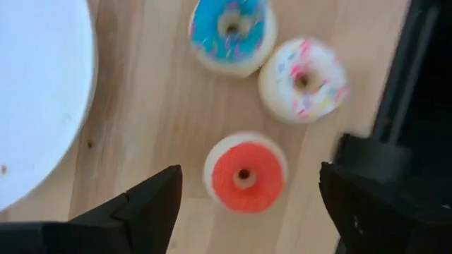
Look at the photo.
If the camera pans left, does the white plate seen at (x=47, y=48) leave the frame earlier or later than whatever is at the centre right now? Later.
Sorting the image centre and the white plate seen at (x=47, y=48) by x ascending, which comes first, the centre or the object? The object.
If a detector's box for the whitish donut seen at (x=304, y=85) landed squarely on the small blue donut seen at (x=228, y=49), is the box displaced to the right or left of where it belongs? Left.
